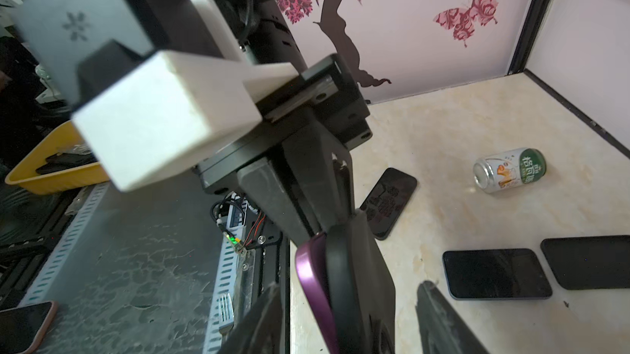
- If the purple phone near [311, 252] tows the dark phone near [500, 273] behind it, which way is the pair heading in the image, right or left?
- left
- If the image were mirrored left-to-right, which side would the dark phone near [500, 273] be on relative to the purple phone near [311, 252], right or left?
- left
